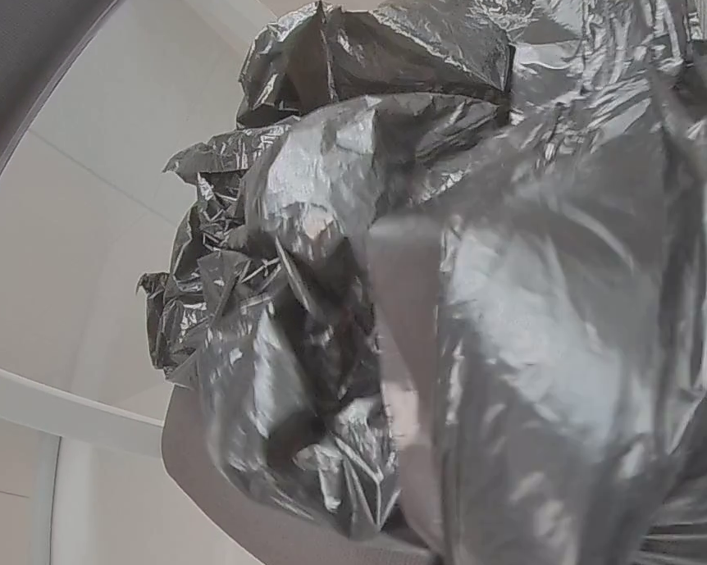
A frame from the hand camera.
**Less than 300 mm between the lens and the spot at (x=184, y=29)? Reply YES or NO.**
NO

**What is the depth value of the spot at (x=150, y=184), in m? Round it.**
~0.64 m

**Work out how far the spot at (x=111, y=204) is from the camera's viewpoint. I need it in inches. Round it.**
~23 in

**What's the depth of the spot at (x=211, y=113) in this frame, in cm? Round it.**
~78 cm

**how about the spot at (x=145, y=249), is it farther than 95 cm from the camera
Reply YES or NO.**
NO

